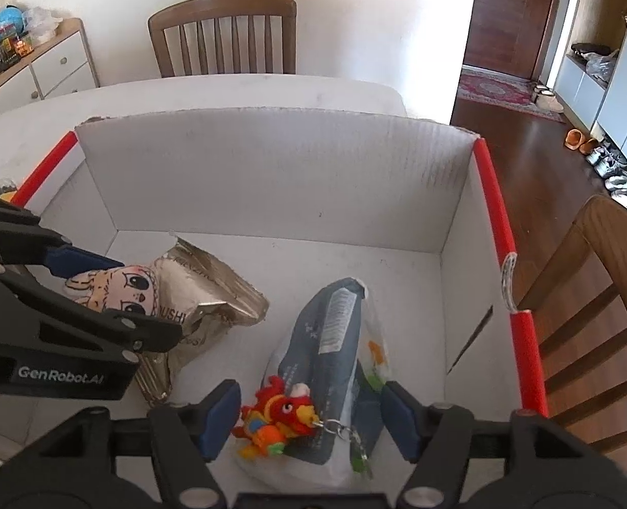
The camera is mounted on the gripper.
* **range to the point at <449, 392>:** 19.8 cm
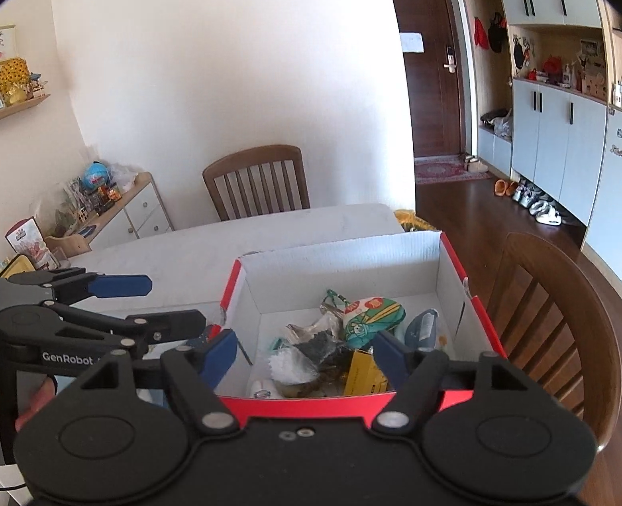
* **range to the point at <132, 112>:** 112.8 cm
